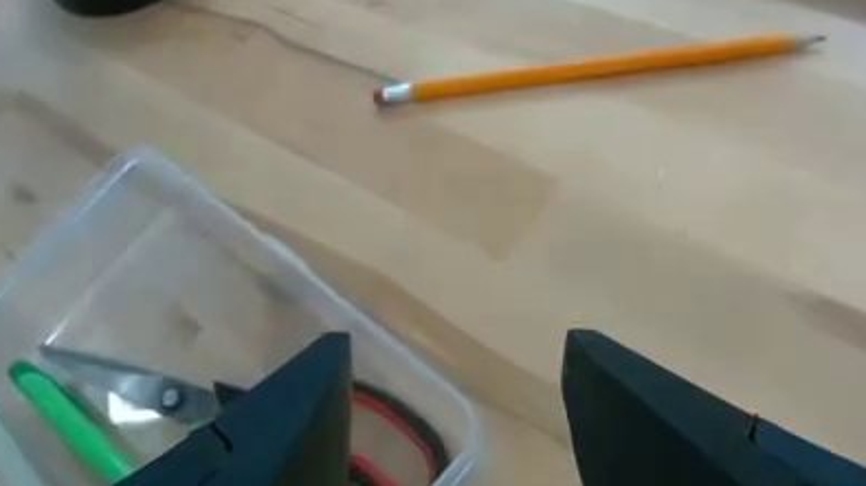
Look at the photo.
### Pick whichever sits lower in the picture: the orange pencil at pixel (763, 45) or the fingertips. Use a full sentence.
The fingertips are lower in the picture.

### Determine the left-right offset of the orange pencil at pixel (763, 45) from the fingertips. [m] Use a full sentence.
Seen from the wrist camera, the orange pencil at pixel (763, 45) is offset from the fingertips by 0.136 m to the right.

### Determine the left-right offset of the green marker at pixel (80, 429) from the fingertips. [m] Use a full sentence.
Seen from the wrist camera, the green marker at pixel (80, 429) is offset from the fingertips by 0.145 m to the left.

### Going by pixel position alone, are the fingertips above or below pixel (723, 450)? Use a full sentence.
In the picture, the fingertips are above pixel (723, 450).

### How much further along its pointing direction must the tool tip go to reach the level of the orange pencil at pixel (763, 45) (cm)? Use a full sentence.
In the gripper's forward direction, the gap from the tips to the orange pencil at pixel (763, 45) measures 20.5 cm.

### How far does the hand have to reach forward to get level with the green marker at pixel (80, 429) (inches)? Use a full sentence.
Along where the gripper points, the separation between its tips and the green marker at pixel (80, 429) is 6.1 in.

